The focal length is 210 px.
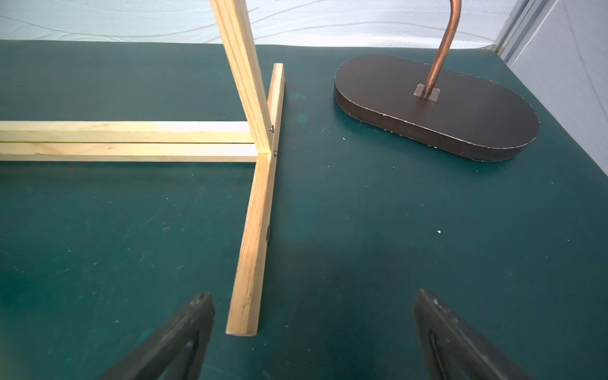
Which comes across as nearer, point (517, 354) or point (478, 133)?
point (517, 354)

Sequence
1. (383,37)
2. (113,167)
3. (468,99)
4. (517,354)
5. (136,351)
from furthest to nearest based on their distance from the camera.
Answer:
(383,37)
(468,99)
(113,167)
(517,354)
(136,351)

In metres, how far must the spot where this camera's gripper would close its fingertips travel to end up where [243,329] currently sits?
0.05

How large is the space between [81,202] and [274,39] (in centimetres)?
34.4

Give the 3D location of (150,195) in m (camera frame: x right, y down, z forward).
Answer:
(-0.144, 0.009, 0.193)

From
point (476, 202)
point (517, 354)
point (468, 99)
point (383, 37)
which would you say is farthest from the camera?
point (383, 37)

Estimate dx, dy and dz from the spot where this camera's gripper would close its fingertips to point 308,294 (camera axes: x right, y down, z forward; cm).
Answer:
(-0.6, 1.9, 5.3)

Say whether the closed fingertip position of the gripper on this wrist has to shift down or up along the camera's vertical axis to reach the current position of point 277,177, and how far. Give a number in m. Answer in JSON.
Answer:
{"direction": "up", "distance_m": 0.058}

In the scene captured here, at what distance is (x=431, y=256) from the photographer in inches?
6.45

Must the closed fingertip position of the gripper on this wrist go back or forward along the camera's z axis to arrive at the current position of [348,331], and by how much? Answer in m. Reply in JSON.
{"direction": "forward", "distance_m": 0.042}

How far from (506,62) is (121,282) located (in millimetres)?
556

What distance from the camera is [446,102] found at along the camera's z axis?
24.3cm

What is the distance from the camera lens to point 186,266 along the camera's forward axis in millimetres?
158

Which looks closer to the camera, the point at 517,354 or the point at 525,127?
the point at 517,354

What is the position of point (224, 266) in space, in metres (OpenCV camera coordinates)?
(-0.062, 0.056, 0.158)

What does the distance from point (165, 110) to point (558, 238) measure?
413 millimetres

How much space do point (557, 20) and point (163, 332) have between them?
1.676ft

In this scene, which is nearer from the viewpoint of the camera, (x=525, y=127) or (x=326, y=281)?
(x=326, y=281)

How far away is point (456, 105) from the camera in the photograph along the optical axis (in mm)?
240

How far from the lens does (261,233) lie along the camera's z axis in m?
0.15

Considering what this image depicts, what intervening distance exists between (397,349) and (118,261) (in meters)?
0.20

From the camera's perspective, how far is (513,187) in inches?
7.93

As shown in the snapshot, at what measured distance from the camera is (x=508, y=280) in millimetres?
154

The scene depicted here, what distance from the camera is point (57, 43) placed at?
37.2cm

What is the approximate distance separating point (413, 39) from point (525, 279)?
0.35m

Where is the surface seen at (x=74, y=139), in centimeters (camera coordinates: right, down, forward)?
(-23.8, -4.3, 21.5)

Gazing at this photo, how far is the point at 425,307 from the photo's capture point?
3.62 inches
